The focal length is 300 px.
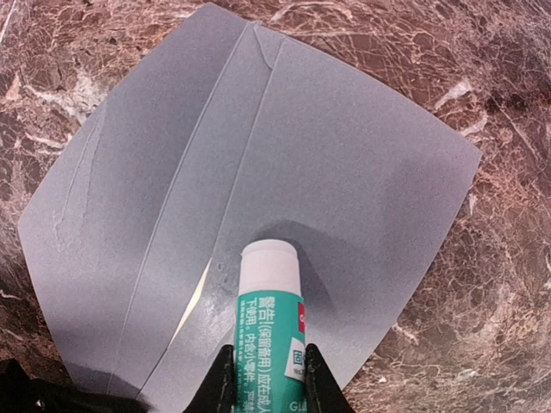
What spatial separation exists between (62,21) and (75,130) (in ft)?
0.19

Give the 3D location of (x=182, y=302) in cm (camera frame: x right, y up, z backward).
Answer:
(-3.6, -4.1, -11.9)

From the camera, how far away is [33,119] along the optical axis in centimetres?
10.9

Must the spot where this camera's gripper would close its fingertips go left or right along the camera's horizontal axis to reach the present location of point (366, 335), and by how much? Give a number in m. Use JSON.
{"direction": "right", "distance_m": 0.044}

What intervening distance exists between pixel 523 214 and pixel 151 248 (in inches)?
6.83

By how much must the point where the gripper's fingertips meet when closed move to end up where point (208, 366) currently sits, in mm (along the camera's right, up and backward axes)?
(-28, -23, -31)

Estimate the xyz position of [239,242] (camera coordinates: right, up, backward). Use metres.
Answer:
(-0.011, -0.014, -0.113)

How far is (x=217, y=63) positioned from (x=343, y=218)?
0.08 meters

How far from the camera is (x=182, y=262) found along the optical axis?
0.12 meters

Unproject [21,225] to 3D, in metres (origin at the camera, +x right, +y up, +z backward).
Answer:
(-0.131, -0.010, -0.120)

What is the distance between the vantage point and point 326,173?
10.8 centimetres

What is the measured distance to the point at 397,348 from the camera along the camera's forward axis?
0.12 meters

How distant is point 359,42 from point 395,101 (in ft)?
0.09

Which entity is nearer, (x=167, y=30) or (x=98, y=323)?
(x=167, y=30)

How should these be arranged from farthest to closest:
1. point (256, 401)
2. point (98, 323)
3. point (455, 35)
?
point (98, 323) > point (455, 35) > point (256, 401)

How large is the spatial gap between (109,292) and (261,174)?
9.0cm

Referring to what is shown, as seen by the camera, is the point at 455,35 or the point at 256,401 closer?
the point at 256,401

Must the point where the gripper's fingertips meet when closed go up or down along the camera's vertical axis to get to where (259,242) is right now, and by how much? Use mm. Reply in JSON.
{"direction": "up", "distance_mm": 40}

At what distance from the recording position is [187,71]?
10.4cm

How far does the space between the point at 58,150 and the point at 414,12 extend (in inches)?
6.64

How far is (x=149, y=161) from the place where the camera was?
0.362 ft

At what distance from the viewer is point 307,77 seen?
0.10 m

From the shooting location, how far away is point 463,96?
10.0cm

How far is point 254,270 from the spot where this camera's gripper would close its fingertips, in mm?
31

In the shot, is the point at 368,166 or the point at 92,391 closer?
the point at 368,166

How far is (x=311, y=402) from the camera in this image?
0.06m

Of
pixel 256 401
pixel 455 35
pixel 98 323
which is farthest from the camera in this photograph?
pixel 98 323
